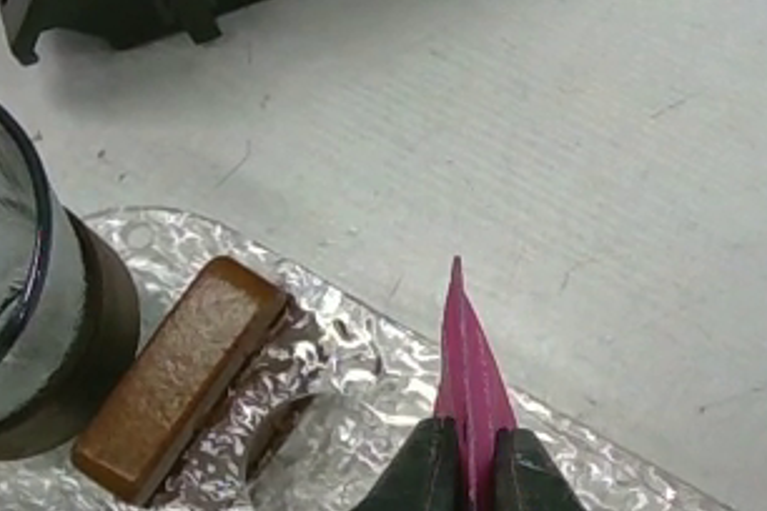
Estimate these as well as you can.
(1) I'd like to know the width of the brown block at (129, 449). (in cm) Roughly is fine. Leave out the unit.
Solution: 2
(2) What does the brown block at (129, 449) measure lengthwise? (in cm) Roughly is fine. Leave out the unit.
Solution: 6
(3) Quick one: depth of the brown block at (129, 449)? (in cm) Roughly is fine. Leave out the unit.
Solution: 22
